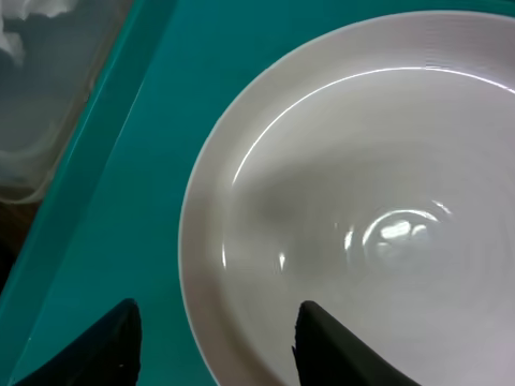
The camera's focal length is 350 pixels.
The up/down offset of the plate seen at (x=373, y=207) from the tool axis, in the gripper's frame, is 0.003 metres up.
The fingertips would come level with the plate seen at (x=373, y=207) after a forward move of 0.061 metres.
